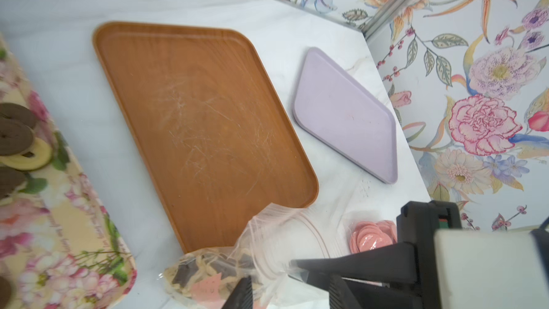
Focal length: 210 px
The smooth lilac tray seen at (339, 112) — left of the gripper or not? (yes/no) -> No.
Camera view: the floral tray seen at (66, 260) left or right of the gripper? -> Left.
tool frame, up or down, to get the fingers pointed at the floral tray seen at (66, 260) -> Down.
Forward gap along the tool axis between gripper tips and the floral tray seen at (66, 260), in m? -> 0.067 metres.
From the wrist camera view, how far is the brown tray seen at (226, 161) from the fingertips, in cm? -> 22.2 centimetres.
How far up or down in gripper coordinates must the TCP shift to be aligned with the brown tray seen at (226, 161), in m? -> 0.030 metres down.
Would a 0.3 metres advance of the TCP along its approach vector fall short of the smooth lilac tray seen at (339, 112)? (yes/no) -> Yes.
